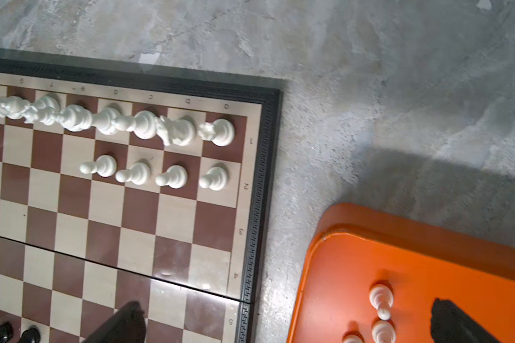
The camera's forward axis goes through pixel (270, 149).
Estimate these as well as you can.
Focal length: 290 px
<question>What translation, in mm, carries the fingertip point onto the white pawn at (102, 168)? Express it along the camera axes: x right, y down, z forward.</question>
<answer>(-138, -38, 128)</answer>
